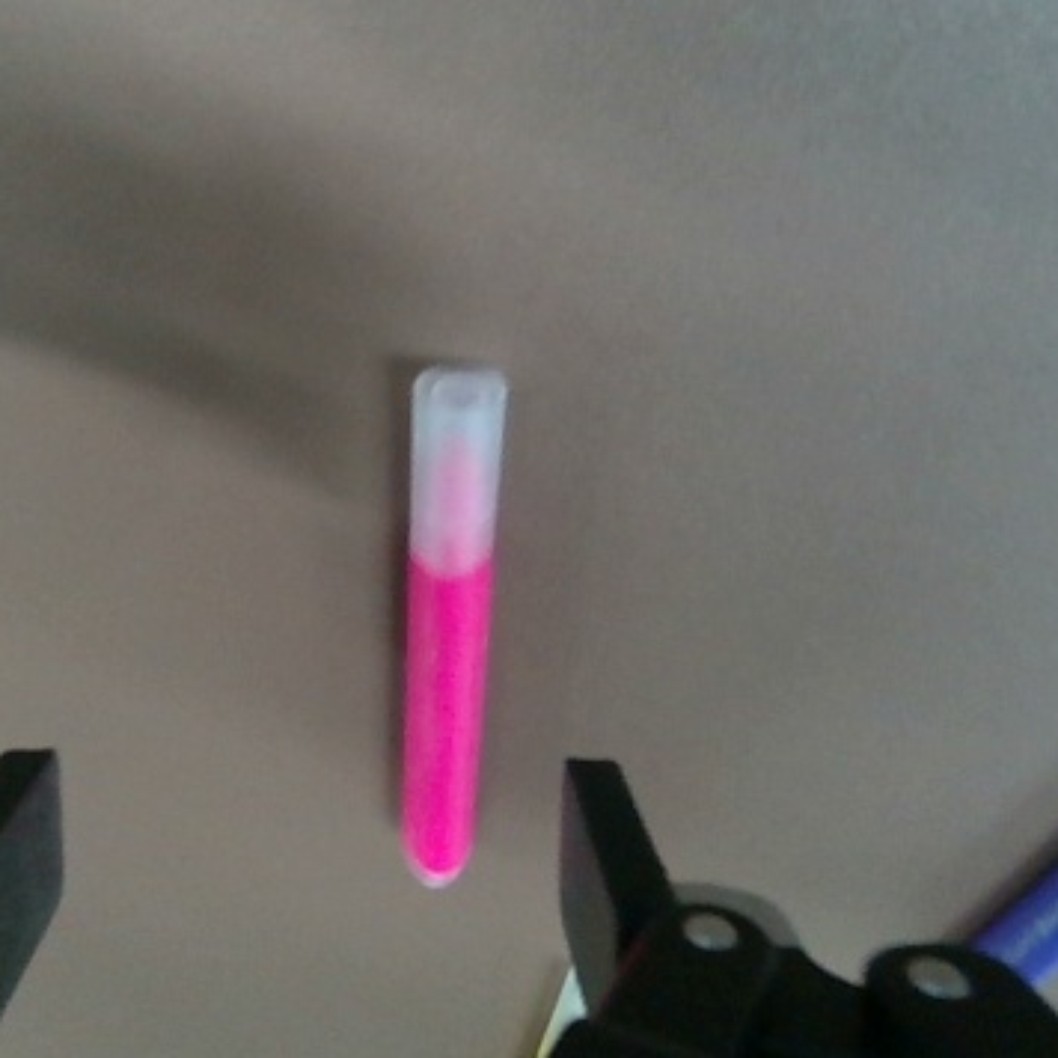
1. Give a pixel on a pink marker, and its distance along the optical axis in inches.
column 450, row 637, 8.7 in
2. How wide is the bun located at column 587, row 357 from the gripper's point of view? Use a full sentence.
I'd need a view that shows the bun, and this one doesn't.
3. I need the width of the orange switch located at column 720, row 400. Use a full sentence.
No orange switch in view, so I can't say.
